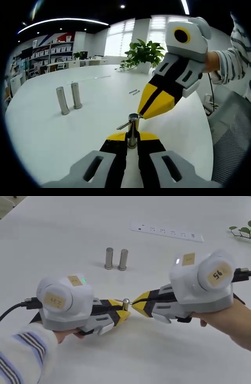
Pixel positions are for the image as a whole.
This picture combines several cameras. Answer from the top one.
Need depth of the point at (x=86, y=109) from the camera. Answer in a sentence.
It's about 19.1 cm away.
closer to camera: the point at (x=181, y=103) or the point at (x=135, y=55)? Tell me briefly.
Should be the point at (x=181, y=103).
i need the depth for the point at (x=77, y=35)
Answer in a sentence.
The depth is 327.3 cm.
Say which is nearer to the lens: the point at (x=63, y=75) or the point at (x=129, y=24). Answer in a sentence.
The point at (x=63, y=75) is the nearer one.
